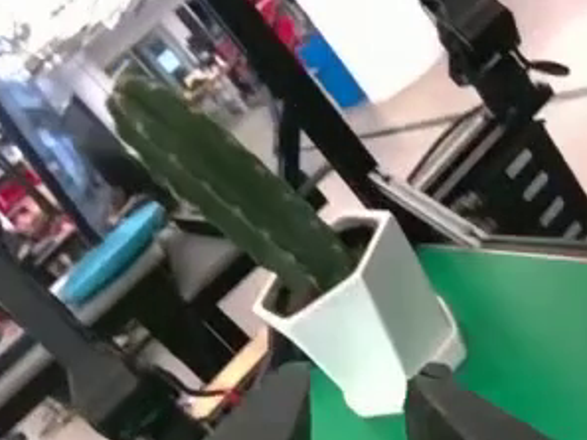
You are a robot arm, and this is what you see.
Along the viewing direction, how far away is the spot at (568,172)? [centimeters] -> It's roughly 86.0 cm from the lens.
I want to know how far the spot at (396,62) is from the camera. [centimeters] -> 432.5 cm from the camera.
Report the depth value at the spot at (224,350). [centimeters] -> Roughly 114.9 cm from the viewpoint.
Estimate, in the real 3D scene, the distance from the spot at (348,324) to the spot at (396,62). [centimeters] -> About 403.4 cm apart.
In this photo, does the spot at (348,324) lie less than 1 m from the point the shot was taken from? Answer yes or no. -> yes
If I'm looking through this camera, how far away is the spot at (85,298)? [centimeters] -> Around 112.7 cm.
